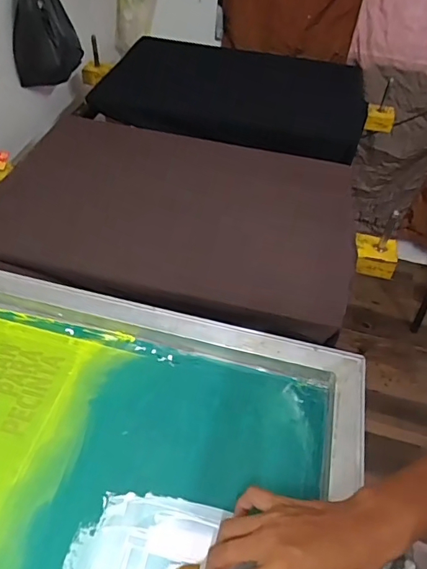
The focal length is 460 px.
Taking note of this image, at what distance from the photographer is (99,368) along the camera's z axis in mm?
575

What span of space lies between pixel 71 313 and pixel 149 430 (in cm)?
18.9

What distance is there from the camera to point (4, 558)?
0.441 meters

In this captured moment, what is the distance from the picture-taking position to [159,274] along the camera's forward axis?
0.904 meters

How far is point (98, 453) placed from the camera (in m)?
0.509

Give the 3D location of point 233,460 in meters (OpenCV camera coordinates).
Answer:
(0.022, 0.191, 0.516)

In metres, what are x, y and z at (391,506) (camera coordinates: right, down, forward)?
(0.141, 0.175, 0.378)

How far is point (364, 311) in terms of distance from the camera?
5.885ft

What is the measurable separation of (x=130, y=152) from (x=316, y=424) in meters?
0.653

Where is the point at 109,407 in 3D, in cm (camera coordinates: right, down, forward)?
(-12.0, 14.2, 54.3)

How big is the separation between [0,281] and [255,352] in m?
0.353

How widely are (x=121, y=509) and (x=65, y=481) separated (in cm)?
6.5

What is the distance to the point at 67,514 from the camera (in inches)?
18.49

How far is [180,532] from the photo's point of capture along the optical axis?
467 mm

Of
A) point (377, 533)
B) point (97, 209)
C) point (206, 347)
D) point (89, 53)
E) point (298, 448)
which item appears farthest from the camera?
point (89, 53)

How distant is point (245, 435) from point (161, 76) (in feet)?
3.469

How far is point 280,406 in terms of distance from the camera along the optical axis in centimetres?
56.4

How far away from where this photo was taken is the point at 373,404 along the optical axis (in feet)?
5.055

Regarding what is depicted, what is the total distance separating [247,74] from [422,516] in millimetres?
1076

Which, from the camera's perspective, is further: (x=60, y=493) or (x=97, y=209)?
(x=97, y=209)

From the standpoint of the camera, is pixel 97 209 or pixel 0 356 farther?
pixel 97 209

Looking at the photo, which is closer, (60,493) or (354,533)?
(354,533)

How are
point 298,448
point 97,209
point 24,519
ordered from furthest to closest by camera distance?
point 97,209 > point 298,448 > point 24,519
